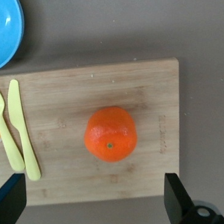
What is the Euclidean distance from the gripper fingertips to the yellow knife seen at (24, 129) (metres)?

approximately 0.227 meters

